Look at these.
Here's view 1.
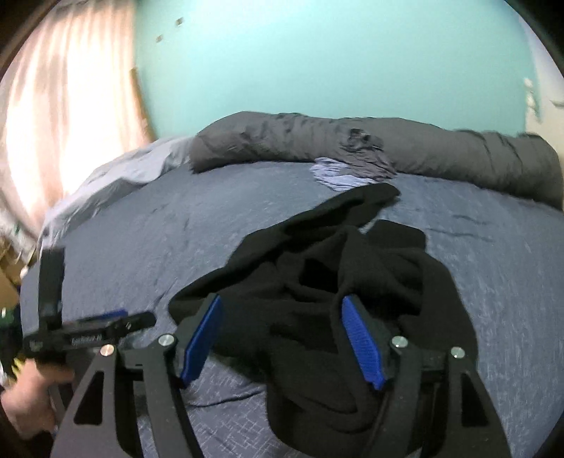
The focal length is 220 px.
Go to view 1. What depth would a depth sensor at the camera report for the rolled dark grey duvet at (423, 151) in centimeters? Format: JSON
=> {"answer_cm": 58.2}
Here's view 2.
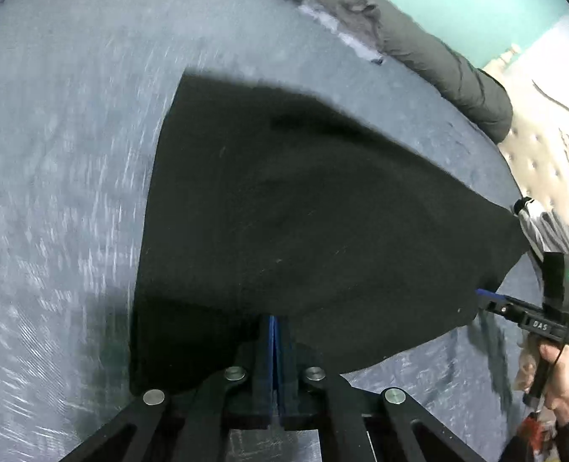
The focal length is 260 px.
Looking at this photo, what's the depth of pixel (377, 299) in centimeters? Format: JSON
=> {"answer_cm": 17.3}
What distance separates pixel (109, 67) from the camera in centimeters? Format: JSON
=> {"answer_cm": 15.8}
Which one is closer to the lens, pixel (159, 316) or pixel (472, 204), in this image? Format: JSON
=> {"answer": "pixel (159, 316)"}
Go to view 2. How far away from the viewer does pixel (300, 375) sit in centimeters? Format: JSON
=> {"answer_cm": 7.6}
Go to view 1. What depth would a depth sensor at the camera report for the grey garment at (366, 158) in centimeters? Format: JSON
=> {"answer_cm": 66.5}
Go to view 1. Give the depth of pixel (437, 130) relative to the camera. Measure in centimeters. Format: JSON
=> {"answer_cm": 59.5}
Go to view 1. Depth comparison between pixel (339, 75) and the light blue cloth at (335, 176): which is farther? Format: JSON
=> {"answer": "pixel (339, 75)"}
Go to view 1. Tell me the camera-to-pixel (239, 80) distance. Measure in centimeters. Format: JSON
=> {"answer_cm": 103.2}
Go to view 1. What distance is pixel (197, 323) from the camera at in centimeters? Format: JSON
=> {"answer_cm": 8.6}
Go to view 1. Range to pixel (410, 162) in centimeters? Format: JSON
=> {"answer_cm": 61.1}
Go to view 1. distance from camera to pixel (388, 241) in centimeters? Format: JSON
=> {"answer_cm": 33.5}
